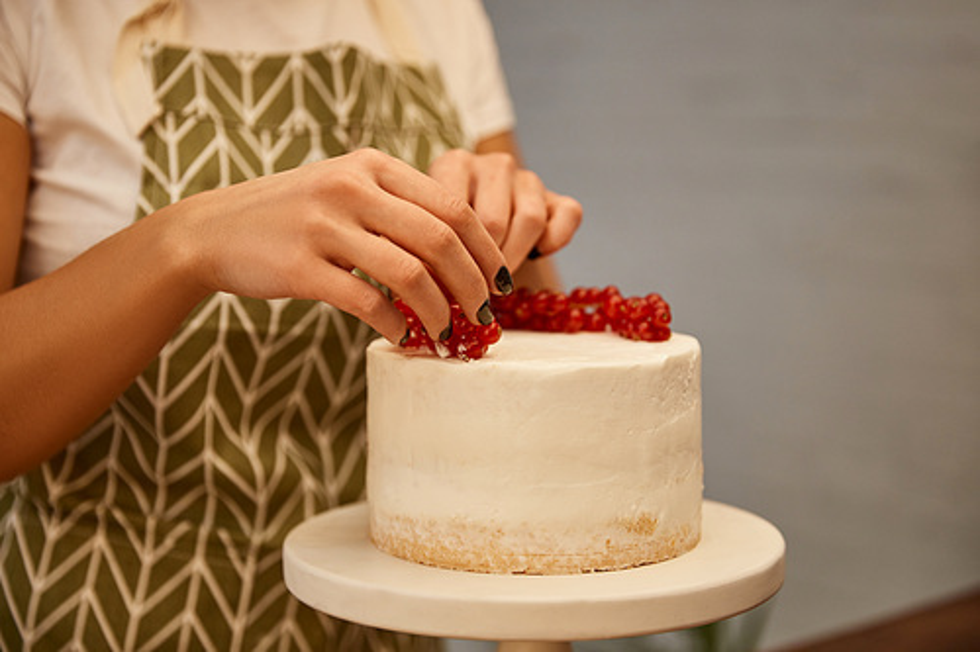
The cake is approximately 17 cm in width.
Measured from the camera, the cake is 84 cm away.
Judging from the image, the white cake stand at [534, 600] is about 24 cm long.
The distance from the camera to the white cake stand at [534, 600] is 77 cm.
